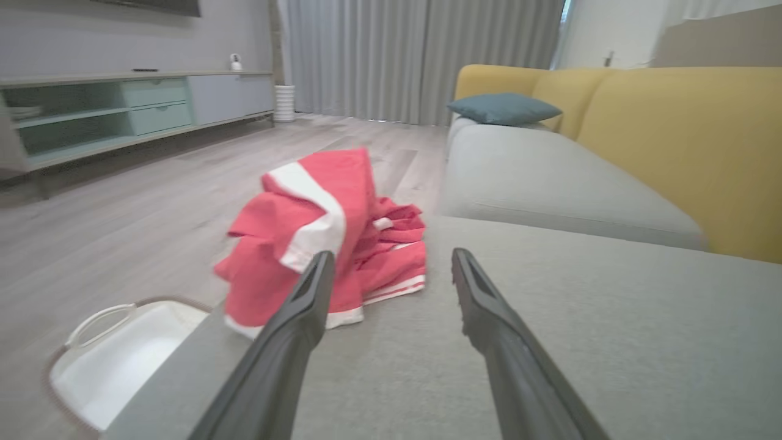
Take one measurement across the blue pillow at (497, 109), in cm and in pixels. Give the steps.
True span ≈ 61.7 cm
Endpoints: (449, 109), (558, 109)
Apparent span = 558 - 449 = 109 px
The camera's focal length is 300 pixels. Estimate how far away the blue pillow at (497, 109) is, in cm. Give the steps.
Distance from the camera = focal length · true span / apparent span = 300 · 61.7 / 109 = 169.8 cm
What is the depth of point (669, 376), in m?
0.23
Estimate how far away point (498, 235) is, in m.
0.44
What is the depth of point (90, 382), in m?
0.47
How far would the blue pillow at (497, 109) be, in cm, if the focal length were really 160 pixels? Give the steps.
Distance from the camera = focal length · true span / apparent span = 160 · 61.7 / 109 = 90.6 cm
